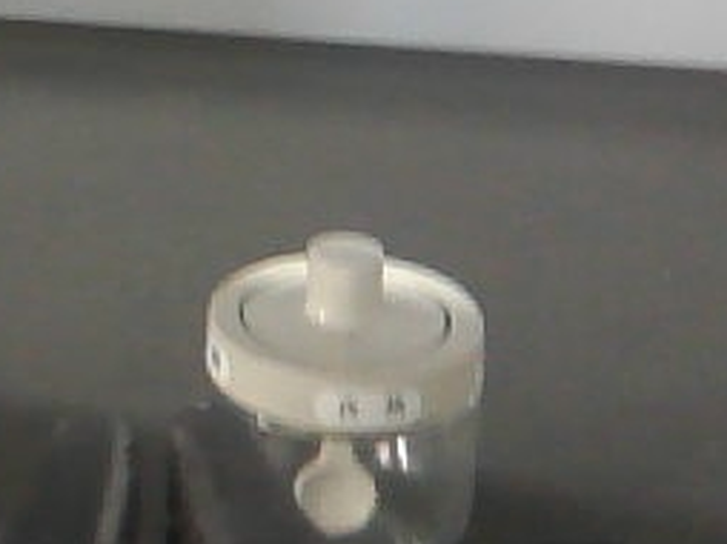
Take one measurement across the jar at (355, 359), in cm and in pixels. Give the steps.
Physical span ≈ 9.8 cm
Edge pixels: (287, 255), (465, 526)
Span in the image = sqrt((465 - 287)^2 + (526 - 255)^2) = 324 px
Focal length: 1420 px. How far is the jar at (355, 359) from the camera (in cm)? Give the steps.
Distance from the camera = focal length * physical span / span in the image = 1420 * 9.8 / 324 = 43.0 cm
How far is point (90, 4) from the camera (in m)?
1.057
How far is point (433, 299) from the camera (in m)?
0.431
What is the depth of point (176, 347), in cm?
57.8
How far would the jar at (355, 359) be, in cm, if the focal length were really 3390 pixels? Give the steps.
Distance from the camera = focal length * physical span / span in the image = 3390 * 9.8 / 324 = 102.5 cm
